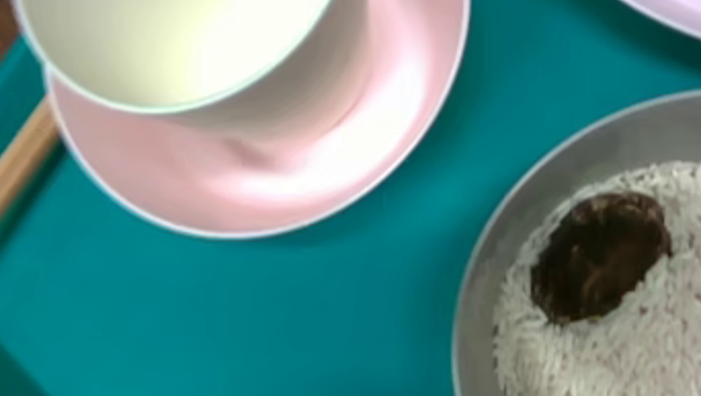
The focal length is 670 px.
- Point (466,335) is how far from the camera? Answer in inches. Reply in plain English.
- The camera's distance to point (466,335) comes out to 6.8 inches.
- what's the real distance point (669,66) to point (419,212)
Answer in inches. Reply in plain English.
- The distance separating point (669,66) and point (419,212) is roughly 3.2 inches.
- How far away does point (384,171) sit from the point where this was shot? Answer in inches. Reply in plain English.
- Measured from the camera, point (384,171) is 7.4 inches away.
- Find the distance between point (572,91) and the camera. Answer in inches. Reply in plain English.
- The range from the camera to point (572,91) is 8.0 inches.
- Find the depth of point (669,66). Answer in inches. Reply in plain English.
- Looking through the camera, point (669,66) is about 7.9 inches away.
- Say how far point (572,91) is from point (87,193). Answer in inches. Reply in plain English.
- The estimated distance from point (87,193) to point (572,91) is 6.4 inches.
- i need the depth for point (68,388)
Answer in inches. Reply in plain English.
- The estimated depth of point (68,388) from the camera is 8.7 inches.
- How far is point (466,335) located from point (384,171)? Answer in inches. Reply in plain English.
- From point (466,335) to point (384,171) it is 2.0 inches.
